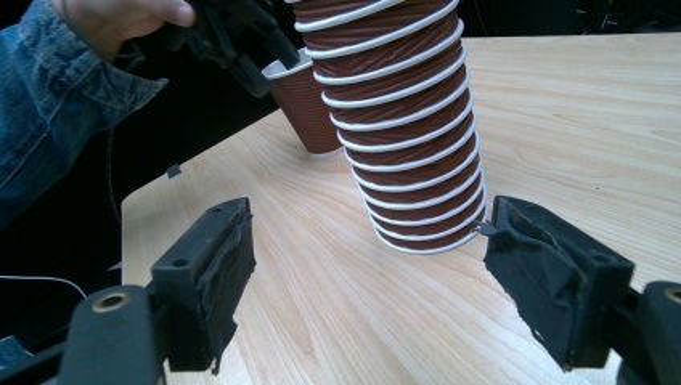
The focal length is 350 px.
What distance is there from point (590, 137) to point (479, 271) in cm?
16.4

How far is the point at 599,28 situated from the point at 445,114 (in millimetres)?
1777

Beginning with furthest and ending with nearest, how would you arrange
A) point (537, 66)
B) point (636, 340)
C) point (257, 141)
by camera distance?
point (257, 141)
point (537, 66)
point (636, 340)

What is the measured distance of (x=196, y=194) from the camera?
0.456 meters

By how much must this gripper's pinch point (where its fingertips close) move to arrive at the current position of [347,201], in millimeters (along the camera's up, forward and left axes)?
(-2, 216, 2)

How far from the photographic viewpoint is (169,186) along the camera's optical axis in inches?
20.12

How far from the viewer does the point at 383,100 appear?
0.182 metres

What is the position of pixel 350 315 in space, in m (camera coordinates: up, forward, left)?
(-0.080, 0.227, -0.007)

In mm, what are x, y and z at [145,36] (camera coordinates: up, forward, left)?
(140, 311, 175)

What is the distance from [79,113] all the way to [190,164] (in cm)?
23.8

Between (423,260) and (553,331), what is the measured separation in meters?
0.167

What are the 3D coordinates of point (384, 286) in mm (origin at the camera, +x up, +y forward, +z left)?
(-64, 235, -30)

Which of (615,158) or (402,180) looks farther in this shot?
(615,158)

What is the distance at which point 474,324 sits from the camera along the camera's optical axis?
0.634 feet

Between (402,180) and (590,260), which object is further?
(402,180)

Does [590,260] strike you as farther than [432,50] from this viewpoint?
No

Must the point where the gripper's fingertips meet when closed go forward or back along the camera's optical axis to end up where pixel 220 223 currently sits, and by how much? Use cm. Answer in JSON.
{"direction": "back", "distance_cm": 2.9}

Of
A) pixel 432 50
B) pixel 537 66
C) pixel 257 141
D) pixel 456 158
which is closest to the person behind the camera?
pixel 432 50

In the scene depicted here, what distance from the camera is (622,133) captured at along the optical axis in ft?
0.897

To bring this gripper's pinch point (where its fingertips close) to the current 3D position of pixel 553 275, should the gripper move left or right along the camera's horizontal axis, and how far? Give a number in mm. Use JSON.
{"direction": "right", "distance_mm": 37}

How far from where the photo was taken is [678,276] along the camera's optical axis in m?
0.177

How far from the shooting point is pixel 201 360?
0.231 ft

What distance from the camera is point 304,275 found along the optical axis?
0.889 feet

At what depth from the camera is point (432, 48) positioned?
17.0 centimetres

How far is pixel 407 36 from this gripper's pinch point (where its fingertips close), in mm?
99

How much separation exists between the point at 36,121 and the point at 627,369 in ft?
1.350

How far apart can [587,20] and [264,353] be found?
5.901 feet
